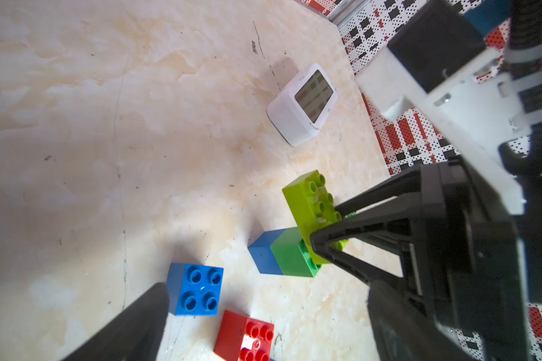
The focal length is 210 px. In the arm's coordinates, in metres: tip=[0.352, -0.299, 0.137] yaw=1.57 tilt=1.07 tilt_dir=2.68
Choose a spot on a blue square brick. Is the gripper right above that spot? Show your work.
Blue square brick: pixel (196, 288)
Going straight down, the gripper lands at: (193, 288)
Error right in the image ≈ 0.003 m
Error up in the image ≈ 0.000 m
Image right, in the arm's axes = (cos(yaw), sin(yaw)) = (cos(1.57), sin(1.57)) = (0.001, 1.000)
Image up, in the arm's axes = (-sin(yaw), cos(yaw)) = (-1.000, 0.001)
Move = error right × image right + error up × image up = 0.003 × (0.001, 1.000) + 0.000 × (-1.000, 0.001) = (0.000, 0.003) m
Goal = tip + move = (0.352, -0.299) + (0.000, 0.003) = (0.352, -0.296) m
Distance to move = √(0.000² + 0.003²) = 0.003 m
Lined up (within 0.02 m)? 0.003 < 0.02, so yes
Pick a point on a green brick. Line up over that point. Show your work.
Green brick: pixel (291, 257)
Going straight down, the gripper lands at: (193, 288)
Error right in the image ≈ 0.079 m
Error up in the image ≈ 0.023 m
Image right, in the arm's axes = (cos(yaw), sin(yaw)) = (cos(1.57), sin(1.57)) = (0.001, 1.000)
Image up, in the arm's axes = (-sin(yaw), cos(yaw)) = (-1.000, 0.001)
Move = error right × image right + error up × image up = 0.079 × (0.001, 1.000) + 0.023 × (-1.000, 0.001) = (-0.023, 0.079) m
Goal = tip + move = (0.352, -0.299) + (-0.023, 0.079) = (0.329, -0.220) m
Distance to move = √((-0.023)² + 0.079²) = 0.082 m
Already lined up (within 0.02 m)? 0.082 ≥ 0.02, so no
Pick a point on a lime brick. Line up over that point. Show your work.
Lime brick: pixel (305, 203)
Going straight down, the gripper lands at: (193, 288)
Error right in the image ≈ 0.052 m
Error up in the image ≈ 0.055 m
Image right, in the arm's axes = (cos(yaw), sin(yaw)) = (cos(1.57), sin(1.57)) = (0.001, 1.000)
Image up, in the arm's axes = (-sin(yaw), cos(yaw)) = (-1.000, 0.001)
Move = error right × image right + error up × image up = 0.052 × (0.001, 1.000) + 0.055 × (-1.000, 0.001) = (-0.055, 0.052) m
Goal = tip + move = (0.352, -0.299) + (-0.055, 0.052) = (0.297, -0.247) m
Distance to move = √((-0.055)² + 0.052²) = 0.076 m
Already lined up (within 0.02 m)? 0.076 ≥ 0.02, so no
